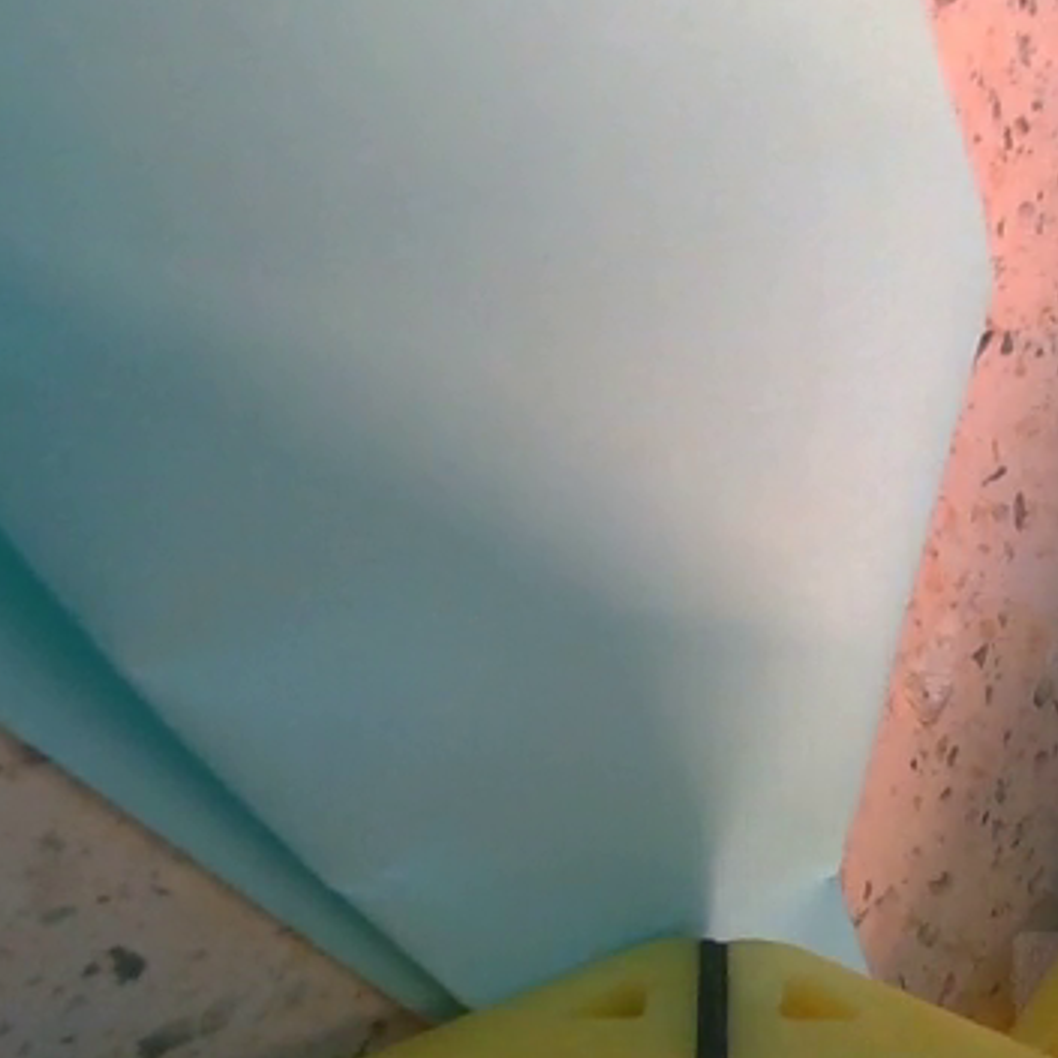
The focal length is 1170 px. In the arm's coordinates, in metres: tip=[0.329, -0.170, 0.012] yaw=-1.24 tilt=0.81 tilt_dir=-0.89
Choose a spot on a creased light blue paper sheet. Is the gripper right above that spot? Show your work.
Creased light blue paper sheet: at (419, 278)
Where the gripper would land: (682, 980)
Offset right in the image ≈ -0.021 m
Offset up in the image ≈ 0.055 m
Image right, in the arm's axes = (cos(yaw), sin(yaw)) = (cos(-1.24), sin(-1.24)) = (0.325, -0.946)
Image up, in the arm's axes = (-sin(yaw), cos(yaw)) = (0.946, 0.325)
Move = offset right · image right + offset up · image up = -0.021 · (0.325, -0.946) + 0.055 · (0.946, 0.325) = (0.045, 0.038) m
Goal = tip + move = (0.329, -0.170) + (0.045, 0.038) = (0.374, -0.132) m
Distance to move = √(0.045² + 0.038²) = 0.059 m
Lined up (within 0.02 m)? 0.059 ≥ 0.02, so no
